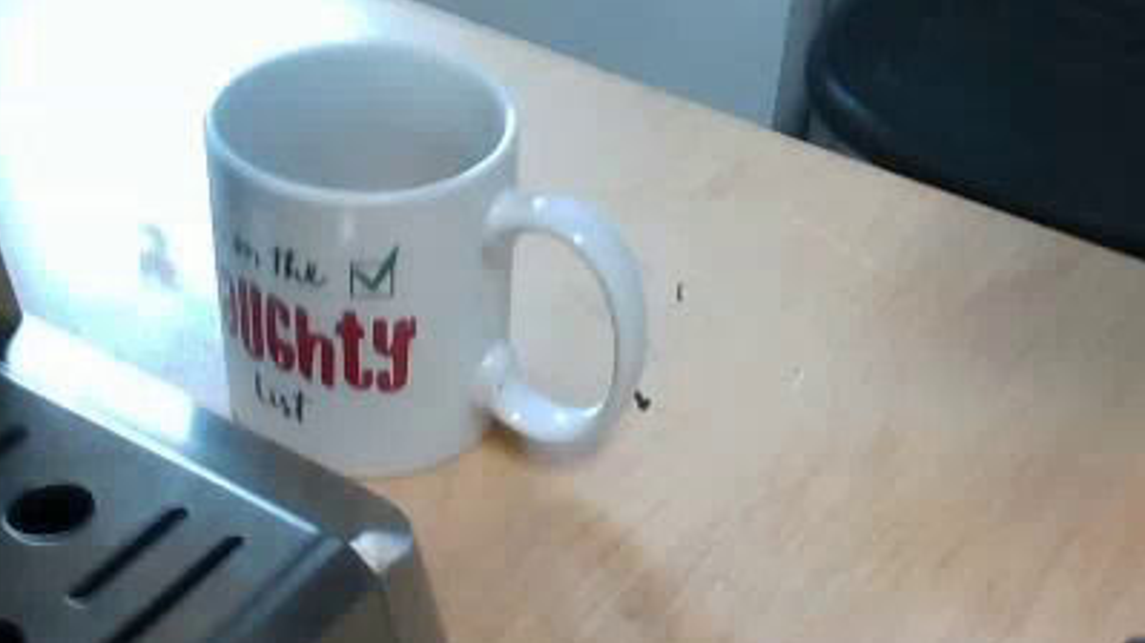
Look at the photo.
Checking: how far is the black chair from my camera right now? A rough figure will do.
42 inches

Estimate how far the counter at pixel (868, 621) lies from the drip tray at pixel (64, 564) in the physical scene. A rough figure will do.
8 inches

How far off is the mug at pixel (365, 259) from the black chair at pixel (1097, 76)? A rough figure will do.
29 inches

